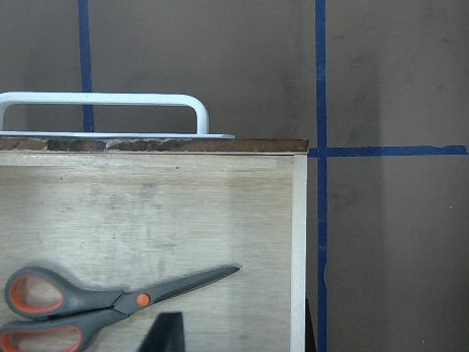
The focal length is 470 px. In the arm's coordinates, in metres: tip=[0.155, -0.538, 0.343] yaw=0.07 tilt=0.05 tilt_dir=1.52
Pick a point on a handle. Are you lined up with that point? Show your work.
Handle: pixel (46, 342)
Where the gripper would land: (304, 213)
Error right in the image ≈ -0.213 m
Error up in the image ≈ -0.108 m
Image right, in the arm's axes = (cos(yaw), sin(yaw)) = (cos(0.07), sin(0.07)) = (0.998, 0.070)
Image up, in the arm's axes = (-sin(yaw), cos(yaw)) = (-0.070, 0.998)
Move = error right × image right + error up × image up = -0.213 × (0.998, 0.070) + (-0.108) × (-0.070, 0.998) = (-0.205, -0.123) m
Goal = tip + move = (0.155, -0.538) + (-0.205, -0.123) = (-0.050, -0.661) m
Length of the move = √((-0.205)² + (-0.123)²) = 0.239 m
Lined up (within 0.02 m)? 0.239 ≥ 0.02, so no
